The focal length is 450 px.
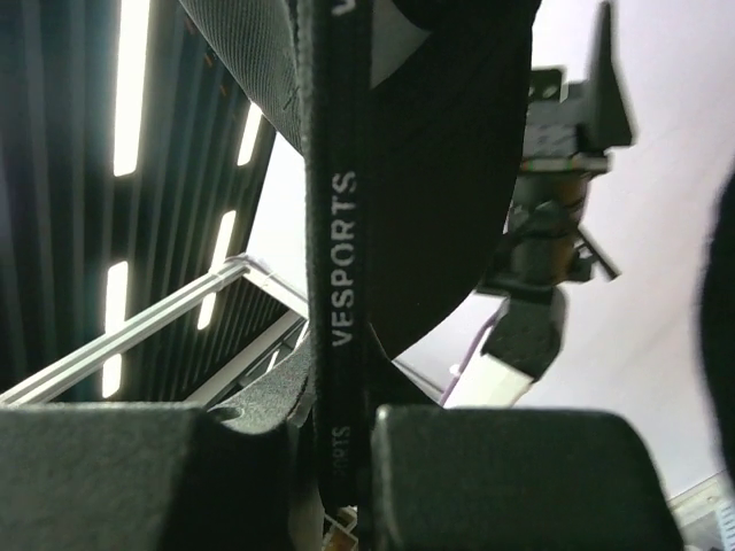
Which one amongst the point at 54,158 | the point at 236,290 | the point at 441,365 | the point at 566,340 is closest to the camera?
the point at 566,340

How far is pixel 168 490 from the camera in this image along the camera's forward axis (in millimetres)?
31

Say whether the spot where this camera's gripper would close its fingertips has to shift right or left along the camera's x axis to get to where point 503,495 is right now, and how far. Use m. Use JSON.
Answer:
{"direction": "right", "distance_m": 0.016}

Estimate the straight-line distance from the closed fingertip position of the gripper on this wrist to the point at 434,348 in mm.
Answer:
731

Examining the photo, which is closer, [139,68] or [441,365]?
[441,365]

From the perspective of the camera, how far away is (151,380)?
3.459 metres

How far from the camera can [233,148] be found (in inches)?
107.13

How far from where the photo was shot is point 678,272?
615 mm

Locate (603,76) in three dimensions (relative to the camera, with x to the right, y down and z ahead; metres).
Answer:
(0.134, -0.110, 0.247)

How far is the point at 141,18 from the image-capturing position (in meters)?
1.680

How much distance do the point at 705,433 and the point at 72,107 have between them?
209.4cm

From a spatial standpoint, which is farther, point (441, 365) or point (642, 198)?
point (441, 365)

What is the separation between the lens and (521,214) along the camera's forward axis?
33.8cm

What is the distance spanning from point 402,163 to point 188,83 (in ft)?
7.597

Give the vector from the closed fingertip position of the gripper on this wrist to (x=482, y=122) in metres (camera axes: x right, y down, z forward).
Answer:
(0.047, -0.071, 0.002)

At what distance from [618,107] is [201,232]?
2.880 metres

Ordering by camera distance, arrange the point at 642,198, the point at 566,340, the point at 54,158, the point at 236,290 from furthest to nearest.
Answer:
the point at 236,290 > the point at 54,158 > the point at 566,340 > the point at 642,198

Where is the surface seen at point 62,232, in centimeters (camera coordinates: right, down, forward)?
(-131.7, -17.6, 193.2)

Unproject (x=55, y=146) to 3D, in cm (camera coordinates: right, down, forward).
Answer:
(-119.3, -48.9, 170.9)

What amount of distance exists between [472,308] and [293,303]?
38.0 centimetres

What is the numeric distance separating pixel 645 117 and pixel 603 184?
0.094 m

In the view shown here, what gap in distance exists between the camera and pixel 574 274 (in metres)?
0.364

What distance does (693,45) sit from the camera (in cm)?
51.0

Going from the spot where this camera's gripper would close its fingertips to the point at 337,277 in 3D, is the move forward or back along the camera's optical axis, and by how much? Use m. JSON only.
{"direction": "back", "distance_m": 0.083}

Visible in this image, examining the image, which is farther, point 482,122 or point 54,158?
point 54,158

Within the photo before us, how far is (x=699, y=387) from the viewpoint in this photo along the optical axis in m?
0.670

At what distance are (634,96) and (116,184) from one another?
212.2cm
